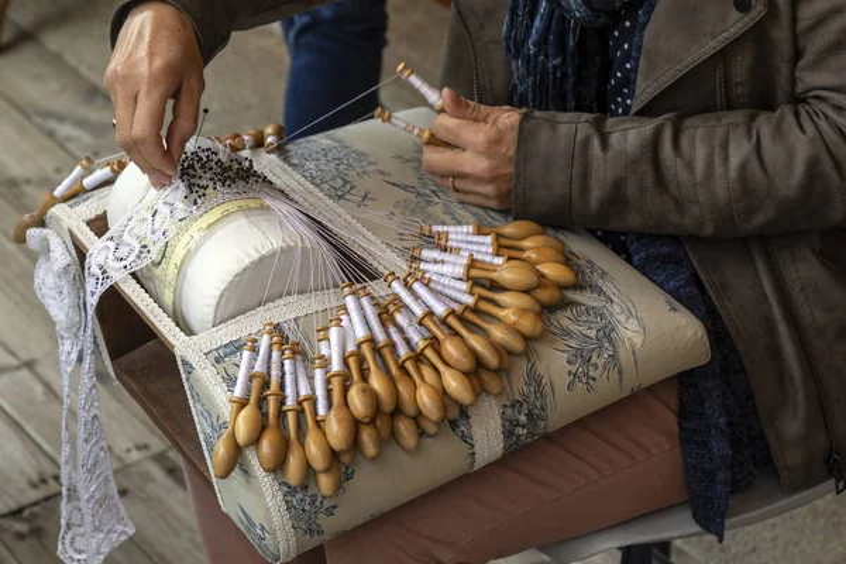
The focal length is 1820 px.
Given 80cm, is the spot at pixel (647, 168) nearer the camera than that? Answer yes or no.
No
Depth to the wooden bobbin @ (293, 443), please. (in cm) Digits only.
136
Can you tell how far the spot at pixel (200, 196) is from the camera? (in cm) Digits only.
149
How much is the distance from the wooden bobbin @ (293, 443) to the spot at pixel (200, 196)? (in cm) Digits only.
24
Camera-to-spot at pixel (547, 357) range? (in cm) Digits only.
147
